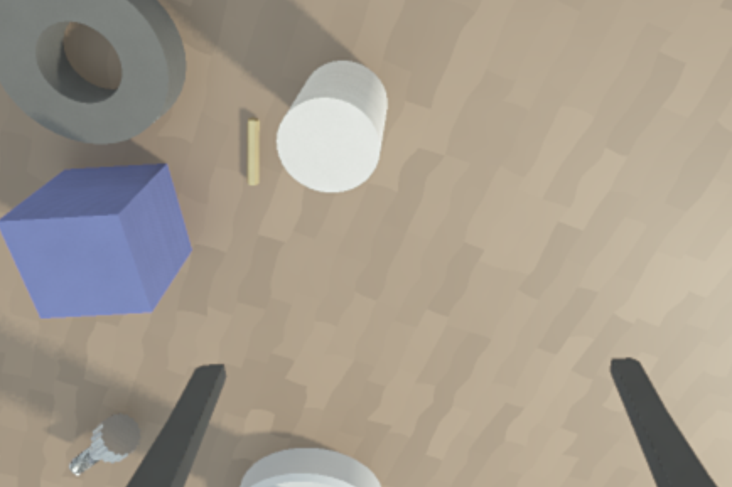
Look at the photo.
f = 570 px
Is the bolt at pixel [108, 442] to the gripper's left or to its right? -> Left
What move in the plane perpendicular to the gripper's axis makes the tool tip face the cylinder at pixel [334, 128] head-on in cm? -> Left 2.9 cm, up 3.4 cm
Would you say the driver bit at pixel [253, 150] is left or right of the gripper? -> Left
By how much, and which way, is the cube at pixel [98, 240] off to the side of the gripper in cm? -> Left 12.4 cm
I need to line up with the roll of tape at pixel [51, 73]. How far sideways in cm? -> Left 14.4 cm
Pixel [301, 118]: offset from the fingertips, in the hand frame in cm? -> Left 4.0 cm, up 3.8 cm, forward 8.0 cm
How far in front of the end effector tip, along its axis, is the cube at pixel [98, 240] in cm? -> 8.4 cm
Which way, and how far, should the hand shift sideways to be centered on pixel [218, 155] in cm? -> Left 9.0 cm
